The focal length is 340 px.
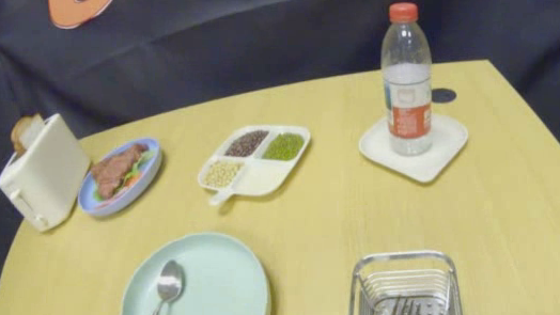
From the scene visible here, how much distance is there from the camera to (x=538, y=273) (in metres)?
0.238

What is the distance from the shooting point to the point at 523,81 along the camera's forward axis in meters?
0.733

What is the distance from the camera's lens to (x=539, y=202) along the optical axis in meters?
0.308

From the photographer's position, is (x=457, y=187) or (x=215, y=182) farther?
(x=215, y=182)

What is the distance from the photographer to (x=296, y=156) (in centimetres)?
50.7

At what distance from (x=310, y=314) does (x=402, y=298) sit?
3.60 inches

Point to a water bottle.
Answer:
(406,79)

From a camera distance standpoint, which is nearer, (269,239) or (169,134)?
(269,239)

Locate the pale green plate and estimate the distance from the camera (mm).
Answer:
(210, 314), 330 mm

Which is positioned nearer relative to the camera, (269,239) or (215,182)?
(269,239)

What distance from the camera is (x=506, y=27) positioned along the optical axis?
0.670 m

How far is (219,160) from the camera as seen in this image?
1.823ft

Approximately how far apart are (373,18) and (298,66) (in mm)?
228

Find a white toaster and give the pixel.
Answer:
[43,172]

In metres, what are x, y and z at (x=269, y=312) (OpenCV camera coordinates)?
(-0.021, 0.164, 0.299)

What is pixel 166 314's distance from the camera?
13.61 inches

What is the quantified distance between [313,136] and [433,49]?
472 millimetres

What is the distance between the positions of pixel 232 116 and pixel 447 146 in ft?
1.454

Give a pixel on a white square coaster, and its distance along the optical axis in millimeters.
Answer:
(423, 159), 422 millimeters

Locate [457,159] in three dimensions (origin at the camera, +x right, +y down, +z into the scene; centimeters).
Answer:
(23.4, 0.1, 41.3)

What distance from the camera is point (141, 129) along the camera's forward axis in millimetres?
817
